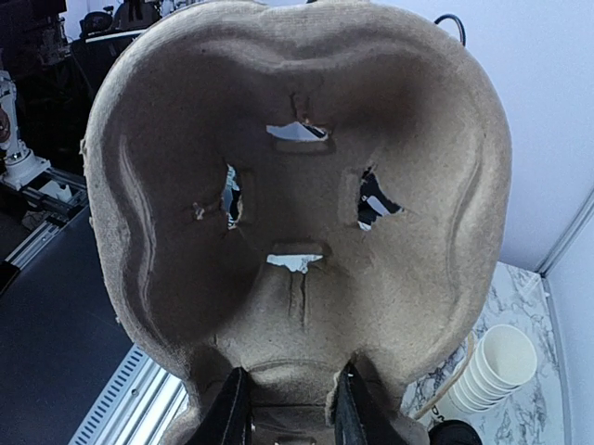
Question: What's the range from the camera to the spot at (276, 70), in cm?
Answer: 6.1 cm

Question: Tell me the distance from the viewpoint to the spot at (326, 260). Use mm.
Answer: 106 mm

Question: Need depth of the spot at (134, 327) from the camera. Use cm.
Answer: 7.6 cm

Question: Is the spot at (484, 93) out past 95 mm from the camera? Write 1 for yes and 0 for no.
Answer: 0

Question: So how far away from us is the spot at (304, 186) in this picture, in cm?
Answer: 10.0 cm

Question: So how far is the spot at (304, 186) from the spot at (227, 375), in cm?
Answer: 6.3 cm

